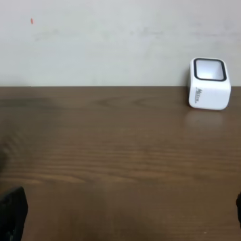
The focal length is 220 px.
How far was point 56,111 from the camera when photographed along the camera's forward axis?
50.6cm

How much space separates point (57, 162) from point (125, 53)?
348 mm

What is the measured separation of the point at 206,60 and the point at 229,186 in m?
0.34

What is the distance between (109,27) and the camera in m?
0.55

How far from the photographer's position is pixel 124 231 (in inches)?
10.16

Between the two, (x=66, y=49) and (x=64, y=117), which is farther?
(x=66, y=49)

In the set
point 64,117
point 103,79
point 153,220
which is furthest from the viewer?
point 103,79

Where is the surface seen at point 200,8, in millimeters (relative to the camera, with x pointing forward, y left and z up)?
(521, -194, 272)

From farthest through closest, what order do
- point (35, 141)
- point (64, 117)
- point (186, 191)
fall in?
point (64, 117) > point (35, 141) > point (186, 191)

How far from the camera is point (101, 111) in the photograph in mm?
500

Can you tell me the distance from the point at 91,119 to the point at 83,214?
8.99 inches

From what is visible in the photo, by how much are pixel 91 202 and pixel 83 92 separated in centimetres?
35.4

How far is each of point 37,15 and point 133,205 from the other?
0.49 meters

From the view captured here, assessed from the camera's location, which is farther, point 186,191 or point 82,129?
point 82,129

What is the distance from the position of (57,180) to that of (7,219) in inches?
9.99

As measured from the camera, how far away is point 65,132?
1.422 ft

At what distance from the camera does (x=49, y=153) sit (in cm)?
37.8

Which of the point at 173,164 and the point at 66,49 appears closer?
the point at 173,164

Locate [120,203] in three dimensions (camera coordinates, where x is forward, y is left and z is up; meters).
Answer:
(0.290, -0.001, -0.111)

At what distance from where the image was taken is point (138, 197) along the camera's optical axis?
299 millimetres

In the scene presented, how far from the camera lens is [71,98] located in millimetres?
559

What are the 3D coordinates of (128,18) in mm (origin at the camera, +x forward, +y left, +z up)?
(536, -19, 249)

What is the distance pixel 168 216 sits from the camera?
27.4 centimetres
